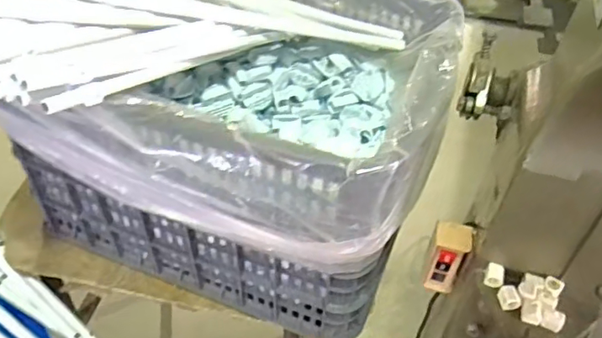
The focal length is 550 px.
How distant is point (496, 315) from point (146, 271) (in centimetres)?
56.8

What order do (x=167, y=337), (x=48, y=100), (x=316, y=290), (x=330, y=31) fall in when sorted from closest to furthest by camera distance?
(x=48, y=100) < (x=316, y=290) < (x=330, y=31) < (x=167, y=337)

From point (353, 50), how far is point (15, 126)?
53.4 cm

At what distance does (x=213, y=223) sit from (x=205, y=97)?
23.2 cm

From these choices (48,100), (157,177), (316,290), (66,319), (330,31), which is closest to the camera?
(48,100)

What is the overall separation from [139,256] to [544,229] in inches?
25.09

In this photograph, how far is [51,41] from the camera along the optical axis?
0.692 metres

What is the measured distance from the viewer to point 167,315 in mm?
1616

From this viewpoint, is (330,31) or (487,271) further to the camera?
(330,31)

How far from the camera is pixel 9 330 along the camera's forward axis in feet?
3.027

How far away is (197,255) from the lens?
2.771 feet

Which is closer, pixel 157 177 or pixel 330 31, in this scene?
pixel 157 177

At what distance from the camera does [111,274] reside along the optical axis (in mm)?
917

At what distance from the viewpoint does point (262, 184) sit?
647mm

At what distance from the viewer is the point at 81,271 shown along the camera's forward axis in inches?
36.31

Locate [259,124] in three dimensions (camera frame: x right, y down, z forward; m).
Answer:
(-0.063, -0.068, 0.827)

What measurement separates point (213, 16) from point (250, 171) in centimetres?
31.7

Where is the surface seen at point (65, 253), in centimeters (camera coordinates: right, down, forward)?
(-40.8, 14.6, 94.3)

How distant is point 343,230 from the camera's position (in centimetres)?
64.0

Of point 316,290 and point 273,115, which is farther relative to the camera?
point 273,115

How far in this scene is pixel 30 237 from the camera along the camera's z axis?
989 mm

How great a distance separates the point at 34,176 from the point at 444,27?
2.234ft

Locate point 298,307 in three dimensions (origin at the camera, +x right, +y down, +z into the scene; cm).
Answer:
(-0.3, 21.1, 83.3)
